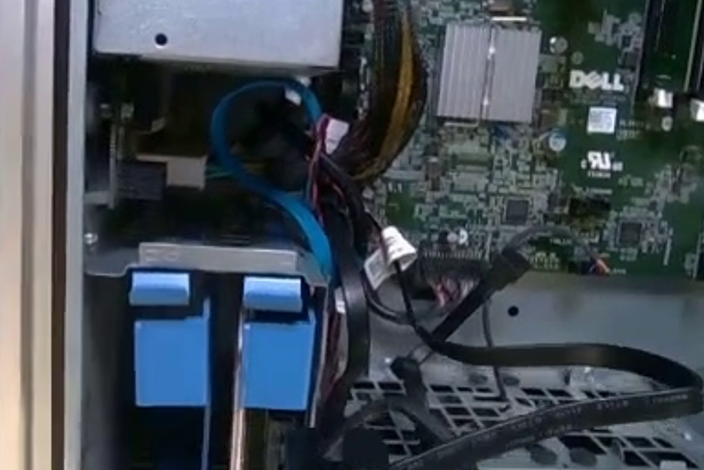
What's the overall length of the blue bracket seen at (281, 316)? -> 4.0cm
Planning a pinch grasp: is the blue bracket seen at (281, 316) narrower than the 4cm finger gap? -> yes
